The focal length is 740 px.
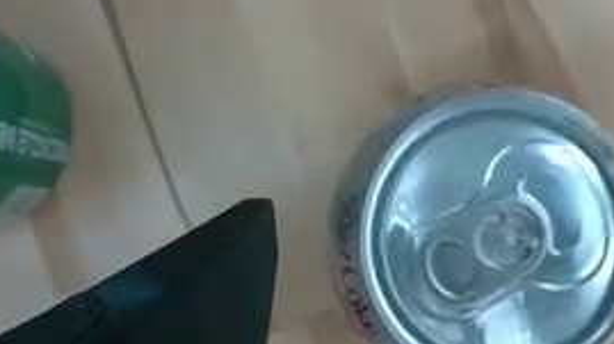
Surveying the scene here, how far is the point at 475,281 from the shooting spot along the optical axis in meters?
0.13

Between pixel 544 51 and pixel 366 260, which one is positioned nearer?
pixel 366 260

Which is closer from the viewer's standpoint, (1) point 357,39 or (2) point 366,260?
(2) point 366,260

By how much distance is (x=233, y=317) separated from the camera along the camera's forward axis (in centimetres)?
9.2

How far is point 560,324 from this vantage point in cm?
13.0

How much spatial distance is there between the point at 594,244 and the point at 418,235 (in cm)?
3.3

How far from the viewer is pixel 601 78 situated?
0.25m

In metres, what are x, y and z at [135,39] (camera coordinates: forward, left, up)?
(0.262, 0.056, 0.045)

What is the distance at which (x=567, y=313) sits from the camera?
0.13 metres

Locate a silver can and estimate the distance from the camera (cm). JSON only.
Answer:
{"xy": [489, 244], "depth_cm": 13.1}

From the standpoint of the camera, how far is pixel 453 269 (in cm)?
13.2

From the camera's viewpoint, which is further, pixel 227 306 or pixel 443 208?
pixel 443 208

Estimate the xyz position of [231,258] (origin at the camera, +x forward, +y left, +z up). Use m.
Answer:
(0.090, 0.008, -0.010)

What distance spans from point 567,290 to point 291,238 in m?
0.14

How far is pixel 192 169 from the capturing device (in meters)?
0.26

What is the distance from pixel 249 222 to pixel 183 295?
0.02m

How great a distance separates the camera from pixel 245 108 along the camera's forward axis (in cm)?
25.9
